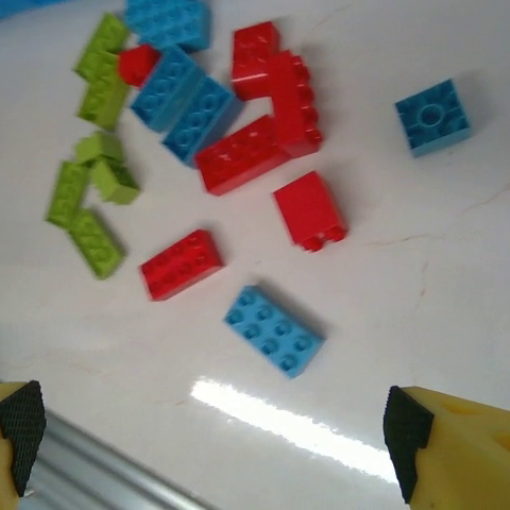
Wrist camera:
Query: distance gripper fingertips→the light-blue lego located at (436,122)?
[A] 0.10m
[B] 0.22m
[C] 0.49m
Result: B
Query: Which way, and how far, should the hand shift sideways to be centered on the red lego located at (312,218)?
[A] right: 0.06m
[B] left: 0.06m
Result: A
Query: How far does the TCP still need to travel forward to reach the level of the blue brick located at (270,329)?
[A] 0.16m
[B] 0.68m
[C] 0.33m
Result: A
Query: Along the approach direction, how far is the red lego located at (312,218) past the fingertips?
[A] 0.17m
[B] 0.37m
[C] 0.79m
[D] 1.70m
Result: A
Query: How far is the blue brick located at (270,329) displaced sideways from the gripper fingers?
[A] left: 0.04m
[B] right: 0.04m
Result: B
